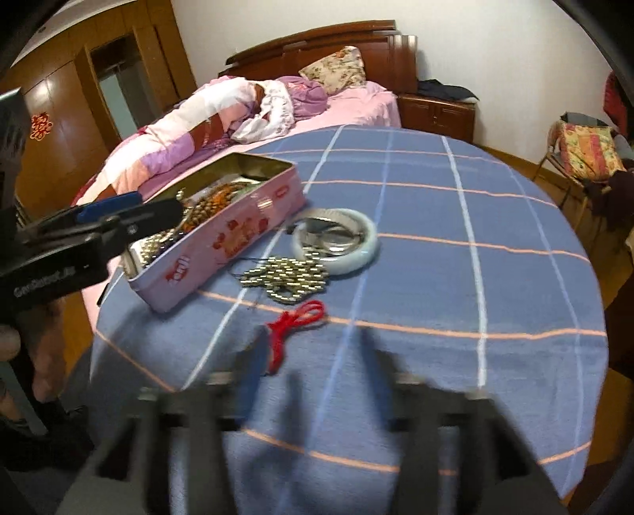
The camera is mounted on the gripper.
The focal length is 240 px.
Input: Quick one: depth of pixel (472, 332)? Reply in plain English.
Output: The depth is 131 mm.
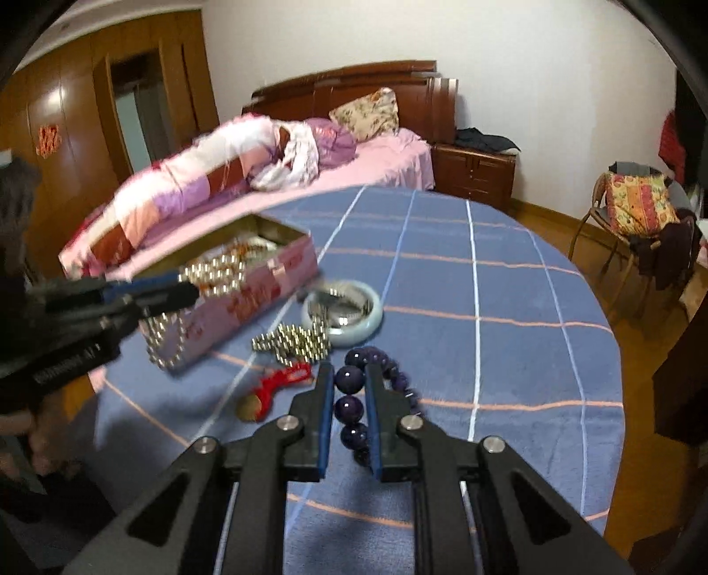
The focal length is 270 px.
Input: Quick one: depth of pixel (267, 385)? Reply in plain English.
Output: The depth is 197 mm.
